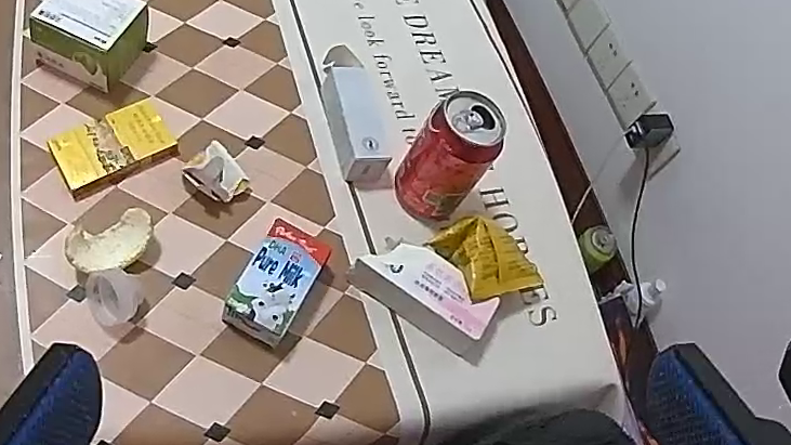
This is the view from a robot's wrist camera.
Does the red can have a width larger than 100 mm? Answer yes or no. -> no
